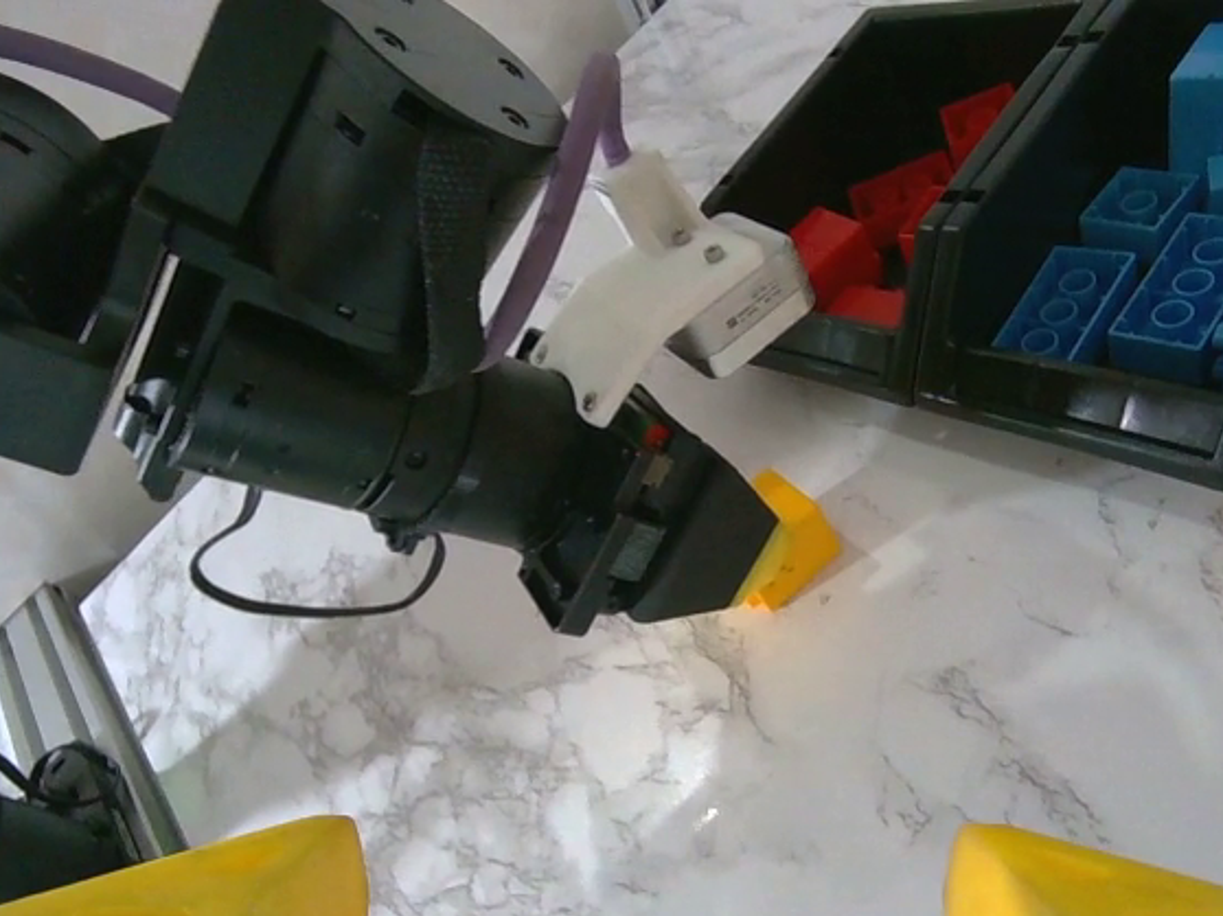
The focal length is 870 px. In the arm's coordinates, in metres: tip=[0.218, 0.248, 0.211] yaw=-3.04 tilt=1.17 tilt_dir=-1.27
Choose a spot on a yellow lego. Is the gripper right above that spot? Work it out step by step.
Yellow lego: pixel (805, 542)
Where the gripper would land: below the image
Gap right in the image: about -0.019 m
Gap up in the image: about 0.179 m
Image right, in the arm's axes = (cos(yaw), sin(yaw)) = (cos(-3.04), sin(-3.04)) = (-0.995, -0.101)
Image up, in the arm's axes = (-sin(yaw), cos(yaw)) = (0.101, -0.995)
Move = gap right * image right + gap up * image up = -0.019 * (-0.995, -0.101) + 0.179 * (0.101, -0.995) = (0.037, -0.176) m
Goal = tip + move = (0.218, 0.248) + (0.037, -0.176) = (0.255, 0.072) m
Distance to move = sqrt(0.037^2 + (-0.176)^2) = 0.180 m
Lined up (within 0.02 m)? 0.180 >= 0.02, so no
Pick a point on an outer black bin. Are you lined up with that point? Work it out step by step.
Outer black bin: pixel (862, 119)
Where the gripper would land: below the image
Gap right in the image: about 0.048 m
Gap up in the image: about 0.394 m
Image right, in the arm's axes = (cos(yaw), sin(yaw)) = (cos(-3.04), sin(-3.04)) = (-0.995, -0.101)
Image up, in the arm's axes = (-sin(yaw), cos(yaw)) = (0.101, -0.995)
Move = gap right * image right + gap up * image up = 0.048 * (-0.995, -0.101) + 0.394 * (0.101, -0.995) = (-0.008, -0.397) m
Goal = tip + move = (0.218, 0.248) + (-0.008, -0.397) = (0.210, -0.149) m
Distance to move = sqrt((-0.008)^2 + (-0.397)^2) = 0.397 m
Lined up (within 0.02 m)? 0.397 >= 0.02, so no
